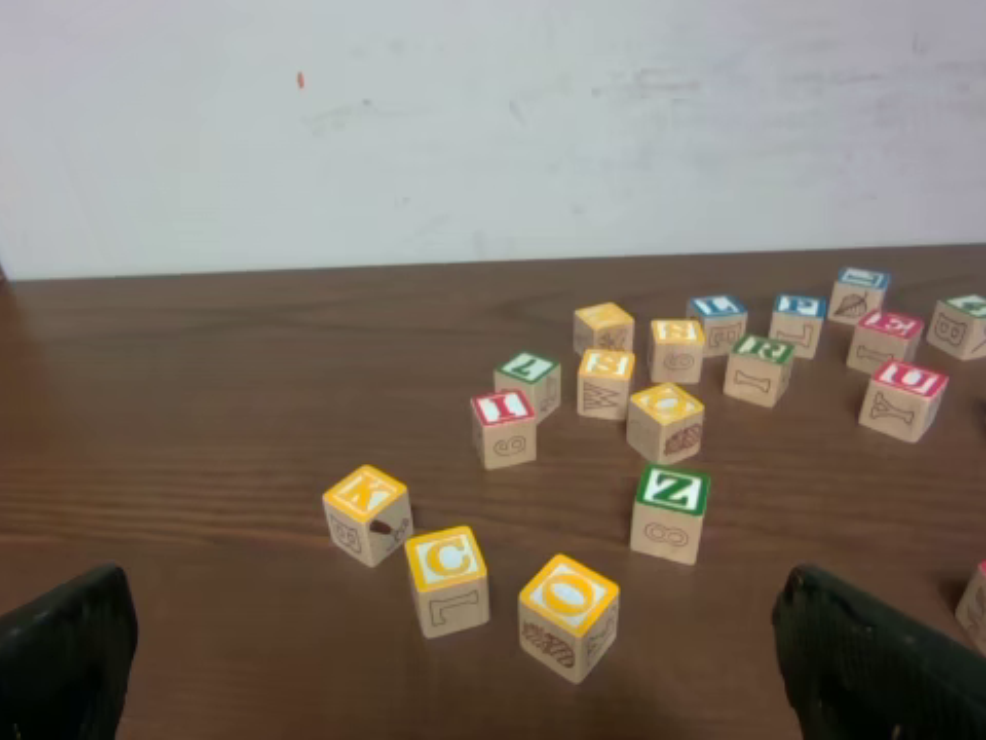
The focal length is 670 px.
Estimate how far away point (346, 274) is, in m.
0.622
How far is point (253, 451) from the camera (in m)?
0.401
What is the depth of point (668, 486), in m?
0.303
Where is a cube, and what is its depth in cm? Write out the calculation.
Position in the image: (570, 605)
Opposite edges: (538, 658), (597, 574)
Size in pixels = sqrt((597 - 538)**2 + (658 - 574)**2) = 103 px
Physical size ~ 4.1 cm
Distance = focal length * physical size / size in pixels = 670 * 4.1 / 103 = 26.7 cm
